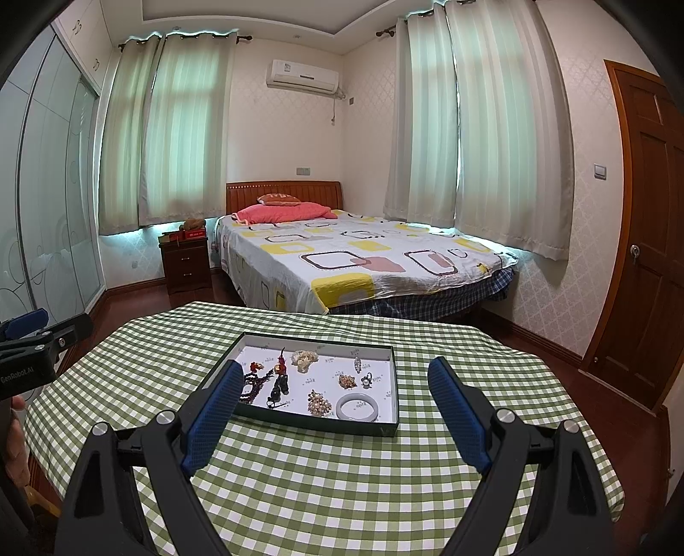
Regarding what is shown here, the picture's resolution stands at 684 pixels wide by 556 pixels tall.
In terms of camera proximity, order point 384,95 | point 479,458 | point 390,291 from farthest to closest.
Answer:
point 384,95
point 390,291
point 479,458

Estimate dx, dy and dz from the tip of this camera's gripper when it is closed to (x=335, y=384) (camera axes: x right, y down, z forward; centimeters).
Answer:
(0.2, 13.0, 33.1)

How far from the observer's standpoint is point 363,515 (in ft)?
0.747

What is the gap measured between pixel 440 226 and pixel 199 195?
2190 mm

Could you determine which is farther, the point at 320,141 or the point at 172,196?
the point at 320,141

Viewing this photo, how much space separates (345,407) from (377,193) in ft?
8.081

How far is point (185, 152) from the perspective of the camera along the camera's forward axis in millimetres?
1944

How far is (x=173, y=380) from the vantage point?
17.12 inches

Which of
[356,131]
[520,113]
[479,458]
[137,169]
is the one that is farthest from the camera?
[356,131]

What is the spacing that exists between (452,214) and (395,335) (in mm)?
1530

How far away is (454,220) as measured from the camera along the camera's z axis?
181.0cm

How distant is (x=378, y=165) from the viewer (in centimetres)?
239.8

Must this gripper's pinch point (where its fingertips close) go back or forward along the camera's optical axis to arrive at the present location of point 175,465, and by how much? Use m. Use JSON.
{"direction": "back", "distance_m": 0.079}

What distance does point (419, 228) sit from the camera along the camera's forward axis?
1.969 metres

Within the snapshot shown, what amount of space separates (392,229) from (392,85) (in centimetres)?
154.9

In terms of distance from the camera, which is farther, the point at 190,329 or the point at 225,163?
the point at 225,163

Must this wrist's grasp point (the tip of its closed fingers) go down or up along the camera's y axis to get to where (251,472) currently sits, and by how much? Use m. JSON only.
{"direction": "down", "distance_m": 0.204}

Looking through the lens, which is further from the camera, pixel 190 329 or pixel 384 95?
pixel 384 95

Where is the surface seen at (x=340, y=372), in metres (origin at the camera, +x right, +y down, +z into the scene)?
(0.012, 0.153, 0.493)

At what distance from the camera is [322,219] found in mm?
2394

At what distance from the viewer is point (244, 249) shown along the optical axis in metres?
1.428

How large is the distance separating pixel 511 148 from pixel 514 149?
22 millimetres

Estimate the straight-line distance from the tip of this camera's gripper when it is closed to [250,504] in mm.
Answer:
267

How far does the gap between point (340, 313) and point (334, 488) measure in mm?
588

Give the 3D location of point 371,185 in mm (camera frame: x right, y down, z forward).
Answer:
(395, -1129, 2558)

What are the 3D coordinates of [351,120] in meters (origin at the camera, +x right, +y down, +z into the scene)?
(0.207, -2.021, 2.573)

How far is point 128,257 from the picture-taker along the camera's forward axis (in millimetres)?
1992
